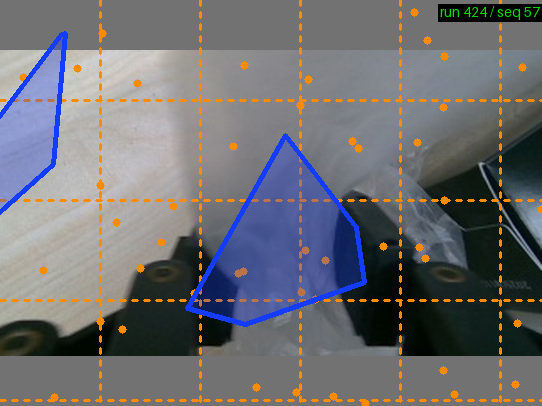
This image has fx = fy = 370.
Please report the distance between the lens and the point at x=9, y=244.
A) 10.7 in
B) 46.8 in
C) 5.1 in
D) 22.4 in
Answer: C) 5.1 in
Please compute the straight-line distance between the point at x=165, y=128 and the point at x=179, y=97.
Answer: 0.5 in.
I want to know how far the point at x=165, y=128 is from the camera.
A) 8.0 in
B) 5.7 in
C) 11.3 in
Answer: B) 5.7 in
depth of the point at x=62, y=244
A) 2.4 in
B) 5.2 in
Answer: B) 5.2 in
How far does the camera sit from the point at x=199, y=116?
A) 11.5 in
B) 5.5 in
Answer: B) 5.5 in
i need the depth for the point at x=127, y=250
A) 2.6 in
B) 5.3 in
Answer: B) 5.3 in
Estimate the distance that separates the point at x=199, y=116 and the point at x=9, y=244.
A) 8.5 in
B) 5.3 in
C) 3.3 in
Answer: C) 3.3 in
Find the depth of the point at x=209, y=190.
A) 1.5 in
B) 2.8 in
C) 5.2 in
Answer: C) 5.2 in
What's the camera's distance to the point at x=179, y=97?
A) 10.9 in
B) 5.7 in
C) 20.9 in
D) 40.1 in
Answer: B) 5.7 in
